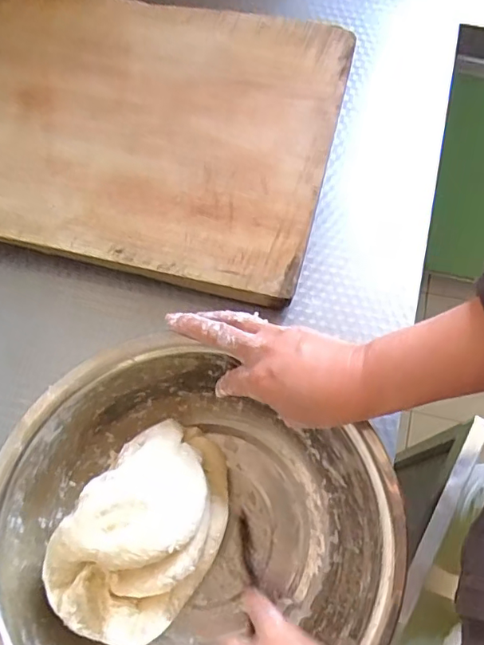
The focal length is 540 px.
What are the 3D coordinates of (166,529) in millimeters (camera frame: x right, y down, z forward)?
(-50, 143, 356)

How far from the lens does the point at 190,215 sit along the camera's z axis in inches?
20.10

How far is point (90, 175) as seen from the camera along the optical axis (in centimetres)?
52.1

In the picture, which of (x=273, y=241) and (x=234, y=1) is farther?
(x=234, y=1)

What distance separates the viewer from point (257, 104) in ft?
1.776

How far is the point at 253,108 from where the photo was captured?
0.541 meters

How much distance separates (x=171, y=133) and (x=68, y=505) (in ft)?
1.168

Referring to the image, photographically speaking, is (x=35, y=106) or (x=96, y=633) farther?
(x=35, y=106)

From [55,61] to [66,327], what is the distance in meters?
0.270

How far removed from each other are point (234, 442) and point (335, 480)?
0.095 meters

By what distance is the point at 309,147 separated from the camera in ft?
1.707

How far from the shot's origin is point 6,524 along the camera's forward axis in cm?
38.2

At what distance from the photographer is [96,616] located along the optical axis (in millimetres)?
369

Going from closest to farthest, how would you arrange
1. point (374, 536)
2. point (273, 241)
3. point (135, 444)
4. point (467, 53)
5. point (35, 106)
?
point (374, 536) < point (135, 444) < point (273, 241) < point (35, 106) < point (467, 53)

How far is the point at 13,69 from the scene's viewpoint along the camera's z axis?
56.1 cm

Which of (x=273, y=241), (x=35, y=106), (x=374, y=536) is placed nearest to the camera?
(x=374, y=536)

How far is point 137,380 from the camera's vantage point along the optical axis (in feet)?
1.424

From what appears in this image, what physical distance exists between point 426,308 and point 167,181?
95.9cm

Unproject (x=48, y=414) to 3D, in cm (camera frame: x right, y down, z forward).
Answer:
(-14.1, 7.1, 39.7)

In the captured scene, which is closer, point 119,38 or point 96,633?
point 96,633

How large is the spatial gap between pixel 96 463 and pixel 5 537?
93mm

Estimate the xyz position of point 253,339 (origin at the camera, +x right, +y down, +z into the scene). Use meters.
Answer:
(0.009, 0.015, 0.383)

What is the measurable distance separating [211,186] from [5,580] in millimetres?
367
